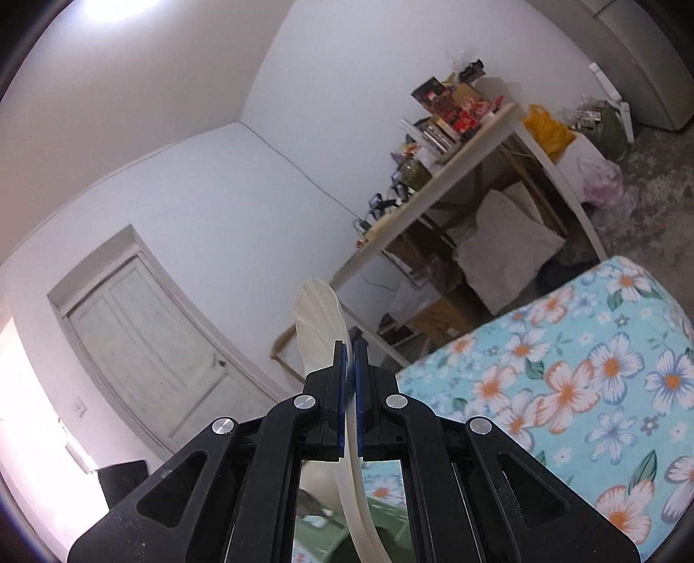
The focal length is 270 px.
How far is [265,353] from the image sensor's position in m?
1.55

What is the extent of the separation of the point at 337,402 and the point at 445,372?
0.34 m

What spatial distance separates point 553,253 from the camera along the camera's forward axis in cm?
104.5

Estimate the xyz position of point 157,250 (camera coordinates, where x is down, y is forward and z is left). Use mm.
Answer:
(-237, 1440, 1340)

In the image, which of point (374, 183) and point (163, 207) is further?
point (374, 183)

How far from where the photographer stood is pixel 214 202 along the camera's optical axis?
1.83 meters

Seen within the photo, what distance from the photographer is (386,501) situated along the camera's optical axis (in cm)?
25.8

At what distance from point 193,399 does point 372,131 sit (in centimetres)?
236.5

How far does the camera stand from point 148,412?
45.00 inches

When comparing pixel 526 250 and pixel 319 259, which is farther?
pixel 319 259

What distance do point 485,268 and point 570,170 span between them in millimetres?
728

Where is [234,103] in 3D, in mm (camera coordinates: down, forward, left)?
(-1897, 2098, 1253)

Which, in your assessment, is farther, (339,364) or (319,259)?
(319,259)

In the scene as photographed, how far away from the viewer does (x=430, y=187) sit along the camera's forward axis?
2.377ft

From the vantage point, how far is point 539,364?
0.23 metres

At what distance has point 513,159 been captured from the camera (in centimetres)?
112.3

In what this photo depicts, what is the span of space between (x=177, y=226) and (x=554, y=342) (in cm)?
208.0
